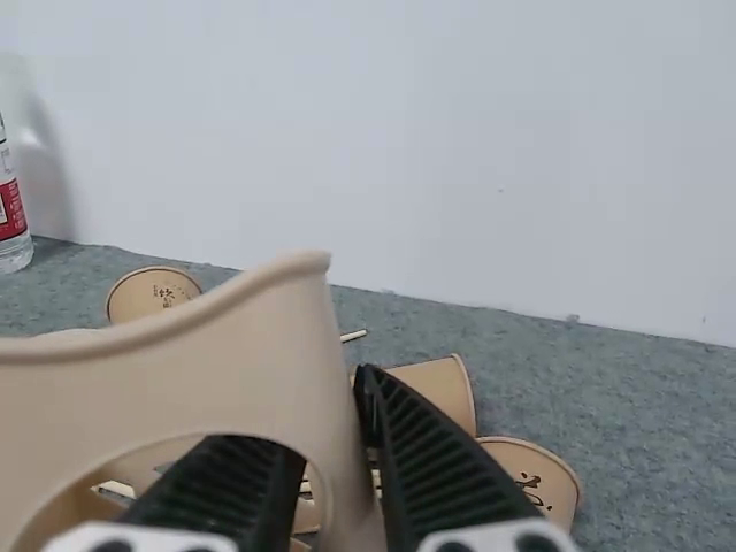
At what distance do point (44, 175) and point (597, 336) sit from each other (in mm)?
612

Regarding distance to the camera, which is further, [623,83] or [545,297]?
[545,297]

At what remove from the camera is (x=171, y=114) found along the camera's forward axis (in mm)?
500

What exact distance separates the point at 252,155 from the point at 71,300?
212mm

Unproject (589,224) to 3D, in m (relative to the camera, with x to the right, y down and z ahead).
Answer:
(0.210, -0.052, 0.518)

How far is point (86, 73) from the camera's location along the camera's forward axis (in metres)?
0.49

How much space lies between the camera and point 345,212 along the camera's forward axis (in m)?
0.53

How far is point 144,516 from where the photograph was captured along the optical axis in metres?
0.08

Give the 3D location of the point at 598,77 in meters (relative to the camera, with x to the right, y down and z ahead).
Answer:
(0.190, -0.172, 0.449)

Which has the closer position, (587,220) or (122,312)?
(122,312)

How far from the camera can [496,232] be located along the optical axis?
530mm

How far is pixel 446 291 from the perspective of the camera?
0.57 m

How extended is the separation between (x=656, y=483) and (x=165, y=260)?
0.50m

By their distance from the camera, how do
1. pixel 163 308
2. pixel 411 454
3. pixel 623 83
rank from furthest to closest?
pixel 623 83, pixel 163 308, pixel 411 454

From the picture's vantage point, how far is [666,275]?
0.54 m

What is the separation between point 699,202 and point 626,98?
0.428ft

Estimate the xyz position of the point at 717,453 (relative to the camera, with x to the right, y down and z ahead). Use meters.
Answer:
(0.278, 0.145, 0.425)

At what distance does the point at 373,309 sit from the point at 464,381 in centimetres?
20.6

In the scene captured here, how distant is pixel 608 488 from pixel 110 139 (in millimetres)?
542

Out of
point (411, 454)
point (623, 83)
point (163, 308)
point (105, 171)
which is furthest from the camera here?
point (105, 171)

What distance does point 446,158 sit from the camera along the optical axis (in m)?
0.50

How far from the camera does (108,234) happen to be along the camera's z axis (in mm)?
570
